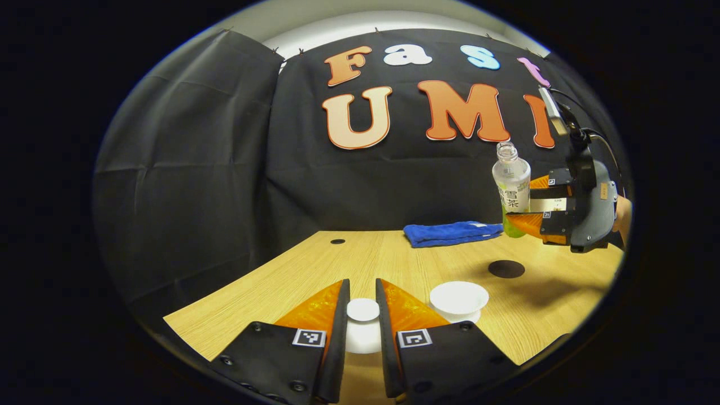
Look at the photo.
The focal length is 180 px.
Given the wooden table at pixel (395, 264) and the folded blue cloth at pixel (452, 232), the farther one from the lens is the folded blue cloth.
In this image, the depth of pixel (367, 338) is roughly 7 centimetres.
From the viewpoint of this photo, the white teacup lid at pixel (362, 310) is 9 centimetres away.
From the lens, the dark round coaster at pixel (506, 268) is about 31 centimetres away.
